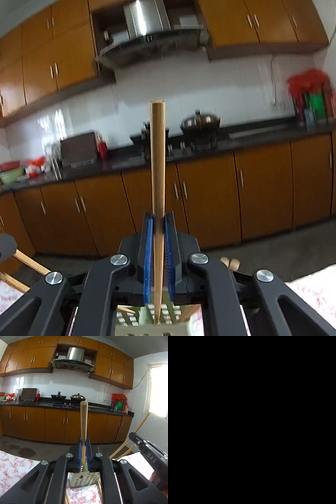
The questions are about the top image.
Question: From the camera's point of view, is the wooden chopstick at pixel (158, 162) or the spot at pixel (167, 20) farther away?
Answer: the spot at pixel (167, 20)

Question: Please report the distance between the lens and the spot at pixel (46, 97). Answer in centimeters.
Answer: 158.8 cm

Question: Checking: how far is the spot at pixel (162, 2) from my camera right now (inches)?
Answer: 53.4 in

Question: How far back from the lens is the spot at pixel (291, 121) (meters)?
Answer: 1.702 m

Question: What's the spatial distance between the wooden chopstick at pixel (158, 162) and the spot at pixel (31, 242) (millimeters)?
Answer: 2200 mm

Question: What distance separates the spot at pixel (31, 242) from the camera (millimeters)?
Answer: 1679 mm

